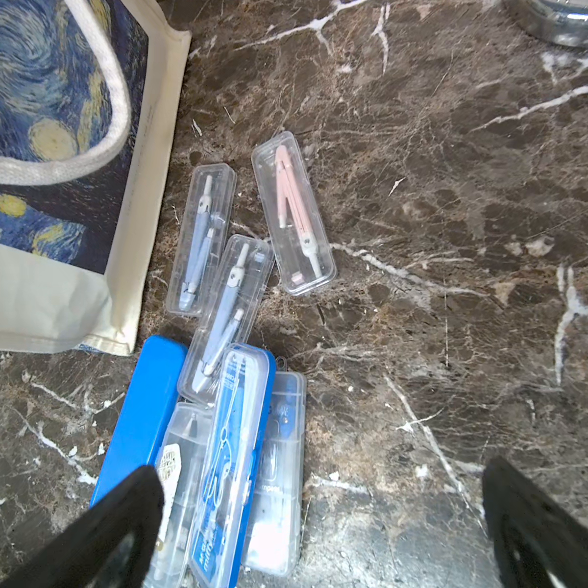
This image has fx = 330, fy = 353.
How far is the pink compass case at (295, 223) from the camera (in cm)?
29.2
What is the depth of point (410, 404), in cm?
22.9
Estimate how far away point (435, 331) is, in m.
0.233
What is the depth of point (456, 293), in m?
0.232
